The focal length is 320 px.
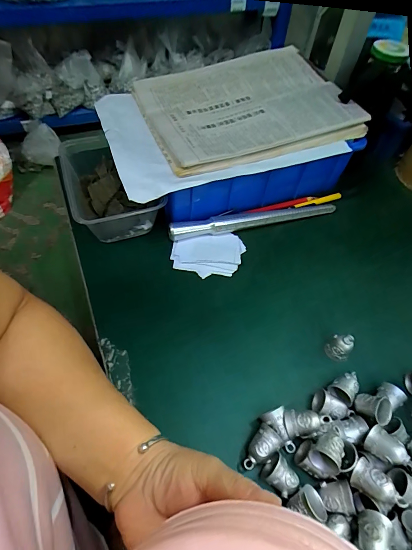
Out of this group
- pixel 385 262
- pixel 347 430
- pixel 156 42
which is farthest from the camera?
pixel 156 42

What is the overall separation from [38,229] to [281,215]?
1386 millimetres

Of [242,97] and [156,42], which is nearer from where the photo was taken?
[242,97]

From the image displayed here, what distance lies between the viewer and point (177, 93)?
0.45 m

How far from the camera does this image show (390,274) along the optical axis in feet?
1.34

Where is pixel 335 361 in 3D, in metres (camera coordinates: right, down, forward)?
(0.138, 0.092, 0.337)

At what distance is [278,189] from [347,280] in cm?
15.3

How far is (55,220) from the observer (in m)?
1.49

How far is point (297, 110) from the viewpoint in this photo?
0.42 m

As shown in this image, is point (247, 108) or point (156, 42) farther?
point (156, 42)

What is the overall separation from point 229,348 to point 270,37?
1.71 meters

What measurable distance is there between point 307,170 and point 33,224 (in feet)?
4.83

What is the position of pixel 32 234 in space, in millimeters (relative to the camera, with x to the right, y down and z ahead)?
(-816, -189, 1482)

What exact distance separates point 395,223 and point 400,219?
0.01 metres

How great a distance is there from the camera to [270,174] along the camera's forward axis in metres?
0.40

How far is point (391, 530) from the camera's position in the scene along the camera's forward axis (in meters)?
0.24

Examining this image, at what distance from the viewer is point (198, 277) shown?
1.291ft

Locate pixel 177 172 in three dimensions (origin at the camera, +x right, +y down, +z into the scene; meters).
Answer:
(-0.032, -0.118, 0.364)

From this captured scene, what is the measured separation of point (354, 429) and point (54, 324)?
283mm

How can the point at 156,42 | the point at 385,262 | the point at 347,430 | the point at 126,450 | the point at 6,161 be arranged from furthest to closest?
1. the point at 6,161
2. the point at 156,42
3. the point at 385,262
4. the point at 347,430
5. the point at 126,450

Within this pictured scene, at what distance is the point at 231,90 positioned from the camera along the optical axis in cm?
44.7

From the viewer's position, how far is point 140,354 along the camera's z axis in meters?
0.34

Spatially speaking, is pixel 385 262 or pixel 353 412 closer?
pixel 353 412
